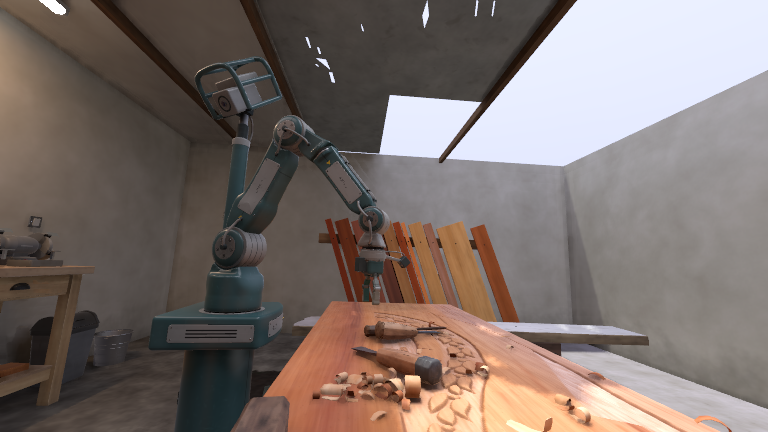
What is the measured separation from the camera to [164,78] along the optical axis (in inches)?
108.77

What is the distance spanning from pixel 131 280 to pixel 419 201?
3640 mm

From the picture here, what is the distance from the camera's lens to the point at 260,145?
4.314 meters

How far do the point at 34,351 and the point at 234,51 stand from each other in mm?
2677

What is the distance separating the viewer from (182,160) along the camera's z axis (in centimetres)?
411.7

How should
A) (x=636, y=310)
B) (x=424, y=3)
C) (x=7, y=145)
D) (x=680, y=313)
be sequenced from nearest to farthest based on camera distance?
1. (x=424, y=3)
2. (x=7, y=145)
3. (x=680, y=313)
4. (x=636, y=310)

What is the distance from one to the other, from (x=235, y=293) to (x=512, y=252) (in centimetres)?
431.4

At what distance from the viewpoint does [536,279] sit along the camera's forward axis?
4382 millimetres

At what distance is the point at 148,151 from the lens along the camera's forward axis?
136.35 inches

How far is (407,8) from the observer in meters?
1.917

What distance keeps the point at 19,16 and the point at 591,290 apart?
6187 mm

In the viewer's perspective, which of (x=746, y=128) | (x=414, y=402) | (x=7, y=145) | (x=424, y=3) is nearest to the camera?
(x=414, y=402)

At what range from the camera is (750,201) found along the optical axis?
2408 millimetres

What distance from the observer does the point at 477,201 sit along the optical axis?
14.743 feet

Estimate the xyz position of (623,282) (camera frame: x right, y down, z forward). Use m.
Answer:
(2.845, 0.790, 3.528)

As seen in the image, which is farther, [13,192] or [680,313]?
[680,313]

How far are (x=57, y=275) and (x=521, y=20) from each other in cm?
347.5

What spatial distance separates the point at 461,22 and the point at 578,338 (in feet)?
6.557

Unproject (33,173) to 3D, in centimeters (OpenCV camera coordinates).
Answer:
(-268.0, -32.5, 227.1)

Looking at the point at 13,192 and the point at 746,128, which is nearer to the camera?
the point at 13,192

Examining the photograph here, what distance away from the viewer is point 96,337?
2604 millimetres

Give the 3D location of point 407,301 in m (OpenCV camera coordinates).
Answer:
(0.121, 0.439, 1.526)

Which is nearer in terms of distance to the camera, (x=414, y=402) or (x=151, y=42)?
(x=414, y=402)
